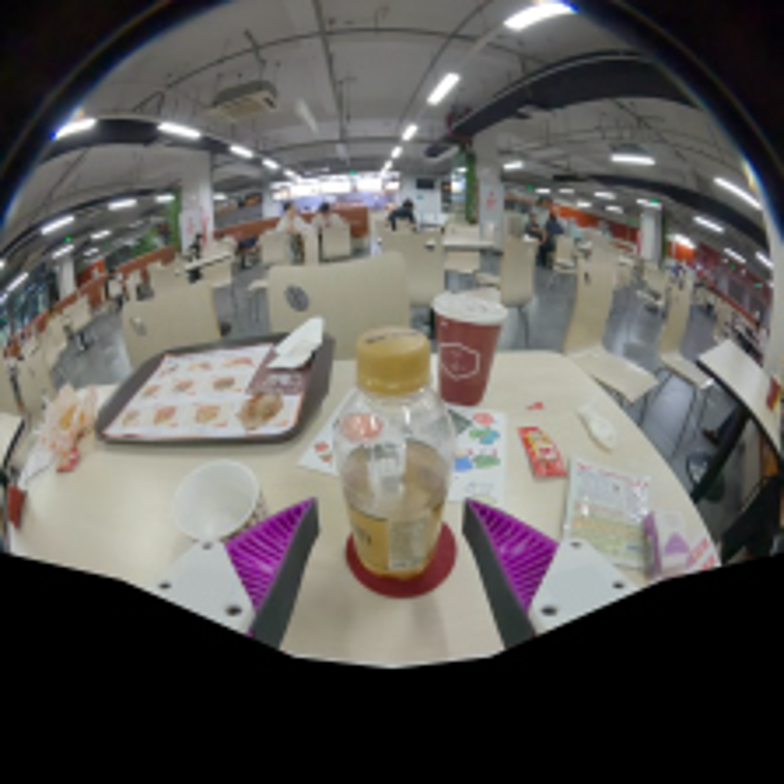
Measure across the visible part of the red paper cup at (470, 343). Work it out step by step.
Real size ~ 12.8 cm
Edge pixels: (470, 299), (470, 404)
Size in the image = 404 - 299 = 105 px
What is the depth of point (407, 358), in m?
0.111
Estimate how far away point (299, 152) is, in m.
5.184
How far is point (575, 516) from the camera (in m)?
0.231
